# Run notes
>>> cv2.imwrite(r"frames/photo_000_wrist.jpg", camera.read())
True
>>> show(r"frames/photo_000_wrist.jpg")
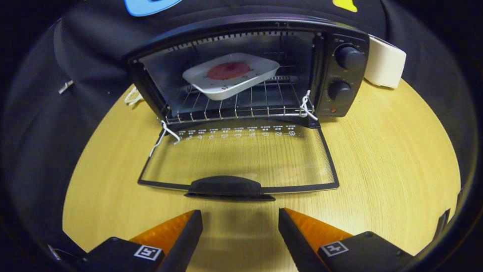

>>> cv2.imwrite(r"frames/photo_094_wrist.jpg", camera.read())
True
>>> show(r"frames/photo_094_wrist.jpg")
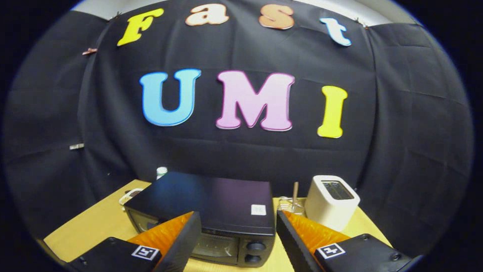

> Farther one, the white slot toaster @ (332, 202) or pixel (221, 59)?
Pixel (221, 59).
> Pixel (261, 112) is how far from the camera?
Approx. 80.9 cm.
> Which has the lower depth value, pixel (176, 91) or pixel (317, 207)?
Pixel (317, 207).
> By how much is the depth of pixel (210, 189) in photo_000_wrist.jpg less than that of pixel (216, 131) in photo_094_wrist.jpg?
62.3 cm.
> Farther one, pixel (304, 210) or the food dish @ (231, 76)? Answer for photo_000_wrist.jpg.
The food dish @ (231, 76).
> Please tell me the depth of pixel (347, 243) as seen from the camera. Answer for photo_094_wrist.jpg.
Approx. 5.9 cm.
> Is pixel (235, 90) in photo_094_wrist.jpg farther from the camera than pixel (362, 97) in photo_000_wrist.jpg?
Yep.
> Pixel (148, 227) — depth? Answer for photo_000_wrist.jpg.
Approx. 16.7 cm.
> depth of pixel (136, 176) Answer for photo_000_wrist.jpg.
Approx. 22.8 cm.
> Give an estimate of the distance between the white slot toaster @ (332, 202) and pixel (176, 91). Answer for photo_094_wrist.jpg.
Approx. 85.9 cm.
